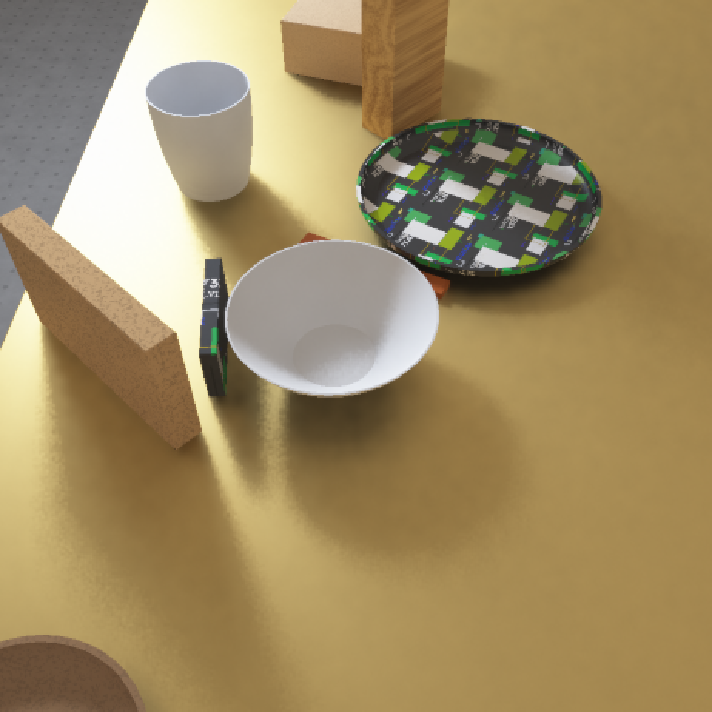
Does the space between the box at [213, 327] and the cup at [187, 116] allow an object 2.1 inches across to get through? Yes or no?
Yes.

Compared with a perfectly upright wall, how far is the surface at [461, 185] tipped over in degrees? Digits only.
90

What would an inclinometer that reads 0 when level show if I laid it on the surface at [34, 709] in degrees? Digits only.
0

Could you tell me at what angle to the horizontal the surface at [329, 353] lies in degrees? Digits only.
0

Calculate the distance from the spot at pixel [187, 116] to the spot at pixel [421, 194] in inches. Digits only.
7.9

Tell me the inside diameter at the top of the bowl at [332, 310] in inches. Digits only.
5.4

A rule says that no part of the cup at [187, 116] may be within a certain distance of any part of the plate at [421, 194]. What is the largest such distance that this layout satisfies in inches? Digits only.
3.6

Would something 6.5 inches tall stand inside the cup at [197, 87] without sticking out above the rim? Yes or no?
No.

